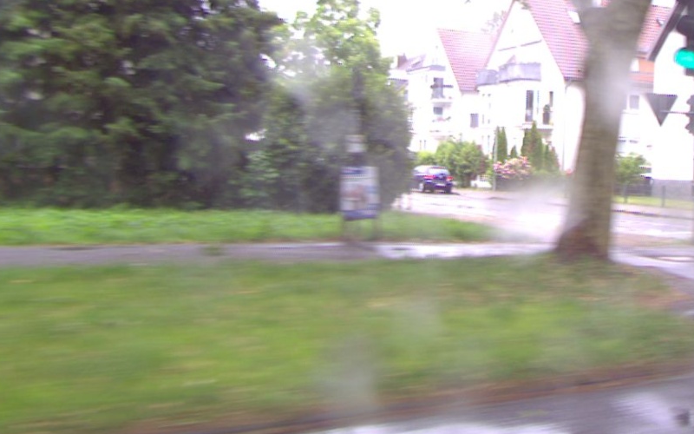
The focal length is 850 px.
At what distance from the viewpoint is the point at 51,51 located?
76.1 ft

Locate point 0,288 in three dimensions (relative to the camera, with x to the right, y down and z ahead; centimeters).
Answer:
(-298, 59, 819)

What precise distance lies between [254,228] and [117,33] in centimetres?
1135

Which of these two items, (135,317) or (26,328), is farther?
(135,317)

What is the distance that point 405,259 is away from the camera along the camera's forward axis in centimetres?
1025

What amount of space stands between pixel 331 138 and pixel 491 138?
26.6 metres

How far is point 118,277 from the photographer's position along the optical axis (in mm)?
8612

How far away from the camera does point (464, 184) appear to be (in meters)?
46.8

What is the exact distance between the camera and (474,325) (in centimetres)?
673

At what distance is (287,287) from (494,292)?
1.99m

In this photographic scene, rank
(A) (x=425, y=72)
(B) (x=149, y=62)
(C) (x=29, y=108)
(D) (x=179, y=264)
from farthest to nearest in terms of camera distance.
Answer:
(A) (x=425, y=72) > (B) (x=149, y=62) > (C) (x=29, y=108) > (D) (x=179, y=264)

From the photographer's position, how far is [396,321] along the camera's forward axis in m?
6.95

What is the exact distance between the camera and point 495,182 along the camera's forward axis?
47041 mm

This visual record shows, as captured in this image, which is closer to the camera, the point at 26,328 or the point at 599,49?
the point at 26,328

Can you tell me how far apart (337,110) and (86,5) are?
22.0 feet

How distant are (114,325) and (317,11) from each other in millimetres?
36834

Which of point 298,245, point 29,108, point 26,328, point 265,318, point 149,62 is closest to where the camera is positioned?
point 26,328

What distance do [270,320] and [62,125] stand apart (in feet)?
53.4

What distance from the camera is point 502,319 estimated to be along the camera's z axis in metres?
7.08

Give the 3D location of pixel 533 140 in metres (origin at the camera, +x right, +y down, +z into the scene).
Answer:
(10.79, -4.22, 48.11)

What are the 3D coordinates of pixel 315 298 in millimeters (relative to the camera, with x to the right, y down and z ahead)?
(-258, 702, 7920)

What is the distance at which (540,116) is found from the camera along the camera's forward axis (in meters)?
52.6

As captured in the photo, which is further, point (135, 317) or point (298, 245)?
point (298, 245)
